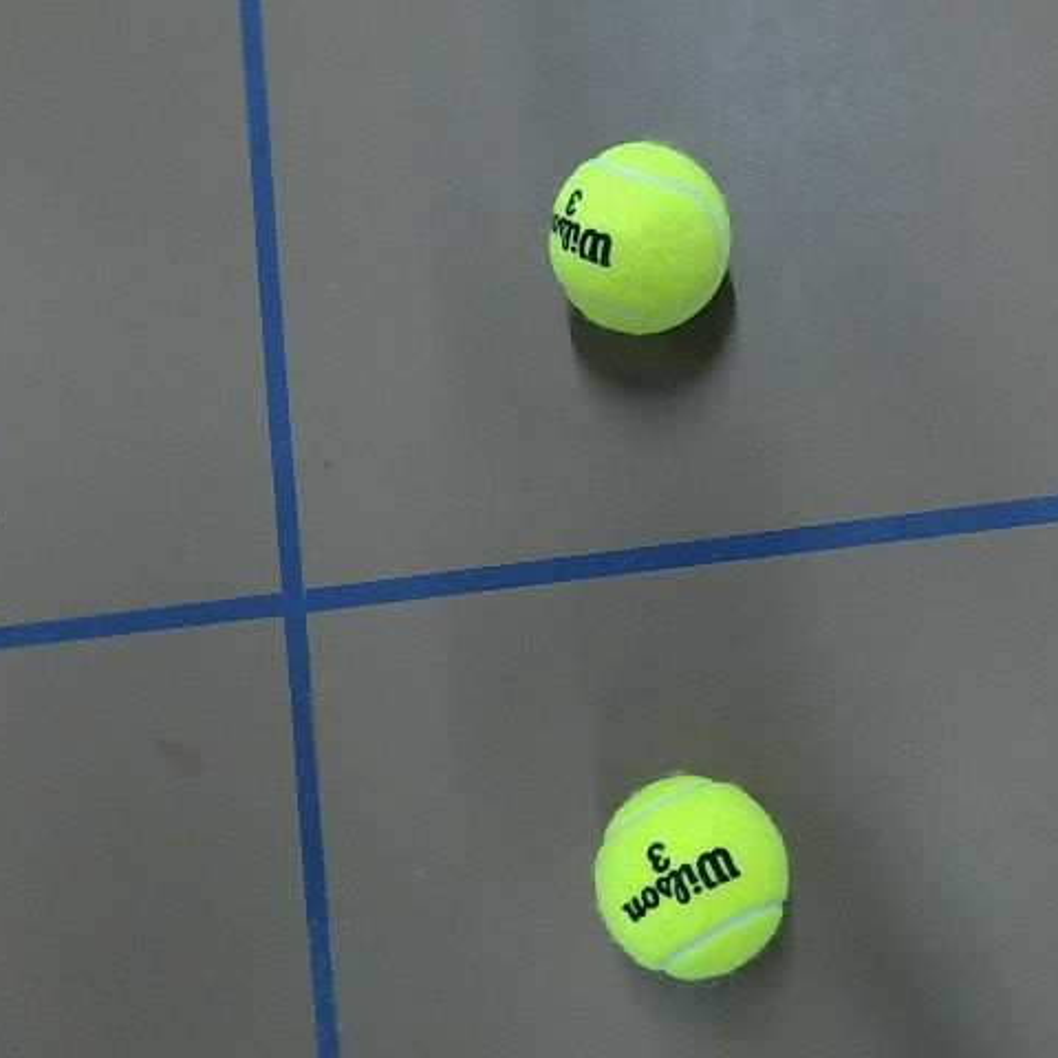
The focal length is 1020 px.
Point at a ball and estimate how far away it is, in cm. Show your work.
Pixel: (640, 225)
Endpoints: (599, 157), (682, 322)
Span in the image = sqrt((682 - 599)**2 + (322 - 157)**2) = 185 px
Actual span ~ 6.5 cm
Distance from the camera = focal length * actual span / span in the image = 1020 * 6.5 / 185 = 35.8 cm
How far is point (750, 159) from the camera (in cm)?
41.4
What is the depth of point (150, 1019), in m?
0.437
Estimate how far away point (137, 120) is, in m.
0.464
